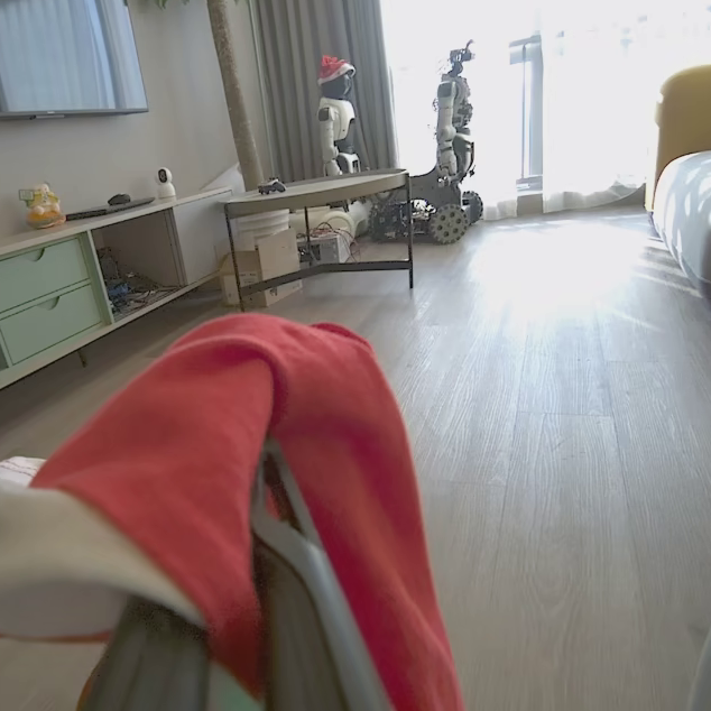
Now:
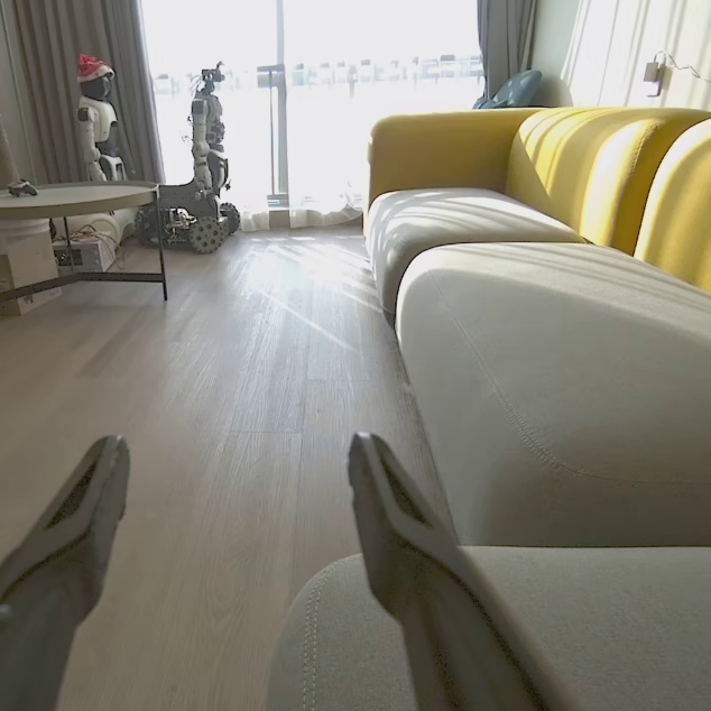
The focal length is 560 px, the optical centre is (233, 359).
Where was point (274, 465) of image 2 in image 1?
[584, 449]
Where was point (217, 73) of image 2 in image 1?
[465, 52]
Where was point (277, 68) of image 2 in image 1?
[532, 41]
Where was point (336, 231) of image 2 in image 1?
[603, 212]
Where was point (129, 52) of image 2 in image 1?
[369, 48]
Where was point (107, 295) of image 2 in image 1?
[348, 285]
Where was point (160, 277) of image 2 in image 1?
[407, 264]
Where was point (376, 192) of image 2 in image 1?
[667, 157]
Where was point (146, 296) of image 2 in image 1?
[389, 285]
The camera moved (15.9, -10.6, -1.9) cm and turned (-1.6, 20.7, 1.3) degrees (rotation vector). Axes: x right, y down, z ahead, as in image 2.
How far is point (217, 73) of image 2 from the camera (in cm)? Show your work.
Match in image 1: (465, 52)
Lens distortion: small
With the camera's turn undone = (465, 52) rotated by (1.6, -20.7, -1.3) degrees = (246, 53)
Disparity in x = 246 - 217 = 29 px
Pixels from centre = 246 - 233 = 13 px
Depth = (focal length * move right - pixels from centre * move ahead) / disparity = (560 * 15.9 - 13 * (-1.9)) / 29 = (8904 - (-24.7)) / 29 = 8928.7 / 29 = 307.9 cm
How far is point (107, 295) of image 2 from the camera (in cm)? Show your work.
Match in image 1: (348, 285)
Lens distortion: small
With the camera's turn undone = (348, 285) rotated by (1.6, -20.7, -1.3) degrees = (142, 269)
Disparity in x = 142 - 107 = 35 px
Pixels from centre = 142 - 233 = -91 px
Depth = (focal length * move right - pixels from centre * move ahead) / disparity = (560 * 15.9 - (-91) * (-1.9)) / 35 = (8904 - 172.9) / 35 = 8731.1 / 35 = 249.5 cm
